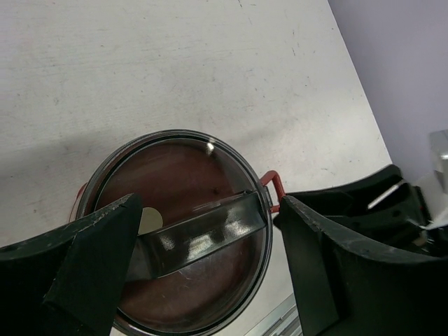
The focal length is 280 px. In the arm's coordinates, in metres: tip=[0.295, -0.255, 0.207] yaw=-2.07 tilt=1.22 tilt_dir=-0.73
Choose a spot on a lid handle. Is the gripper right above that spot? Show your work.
Lid handle: pixel (165, 250)
Where the gripper would land: (175, 210)
Offset right in the picture ≈ -0.019 m
Offset up in the picture ≈ -0.026 m
Picture right, in the arm's axes = (cos(yaw), sin(yaw)) = (cos(-2.07), sin(-2.07)) = (-0.479, -0.878)
Picture up, in the arm's axes = (-sin(yaw), cos(yaw)) = (0.878, -0.479)
Move = offset right × picture right + offset up × picture up = -0.019 × (-0.479, -0.878) + (-0.026) × (0.878, -0.479) = (-0.014, 0.029) m
New position = tip + move = (0.295, -0.255) + (-0.014, 0.029) = (0.281, -0.226) m
Distance to move = √((-0.014)² + 0.029²) = 0.032 m
Lined up (within 0.02 m)? 0.032 ≥ 0.02, so no
